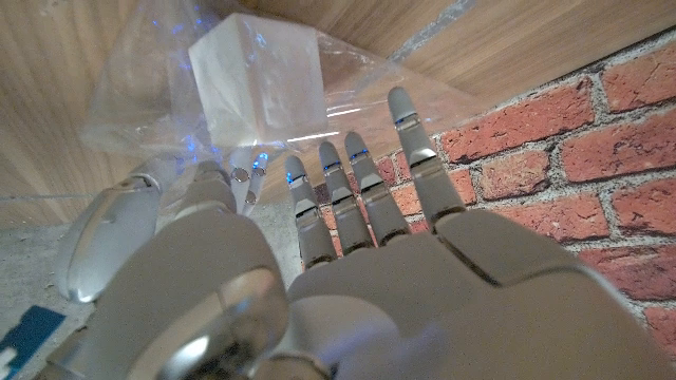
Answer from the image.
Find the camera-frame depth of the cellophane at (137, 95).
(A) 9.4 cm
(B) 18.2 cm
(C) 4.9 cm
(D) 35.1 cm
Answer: B
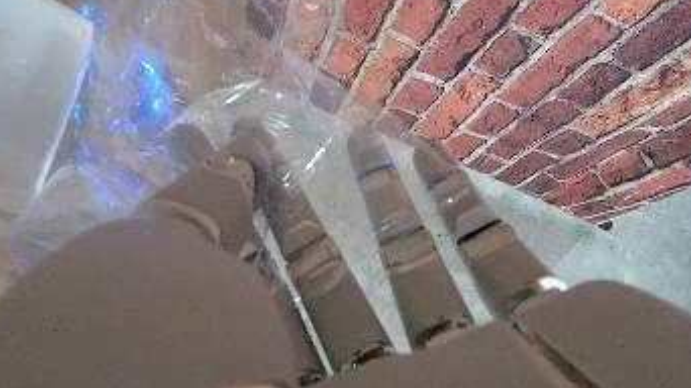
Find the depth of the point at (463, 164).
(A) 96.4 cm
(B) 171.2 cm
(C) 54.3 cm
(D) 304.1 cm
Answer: A
